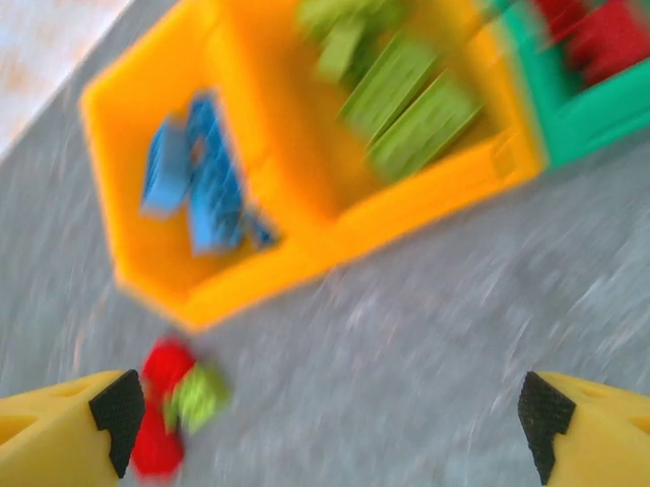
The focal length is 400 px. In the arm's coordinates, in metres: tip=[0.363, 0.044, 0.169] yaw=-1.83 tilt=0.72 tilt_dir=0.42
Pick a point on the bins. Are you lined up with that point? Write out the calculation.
Bins: pixel (305, 254)
Going straight down, the gripper lands at: (460, 321)
Error right in the image ≈ -0.075 m
Error up in the image ≈ 0.038 m
Image right, in the arm's axes = (cos(yaw), sin(yaw)) = (cos(-1.83), sin(-1.83)) = (-0.256, -0.967)
Image up, in the arm's axes = (-sin(yaw), cos(yaw)) = (0.967, -0.256)
Move = error right × image right + error up × image up = -0.075 × (-0.256, -0.967) + 0.038 × (0.967, -0.256) = (0.056, 0.063) m
Goal = tip + move = (0.363, 0.044) + (0.056, 0.063) = (0.419, 0.107) m
Length of the move = √(0.056² + 0.063²) = 0.084 m
Lined up (within 0.02 m)? 0.084 ≥ 0.02, so no
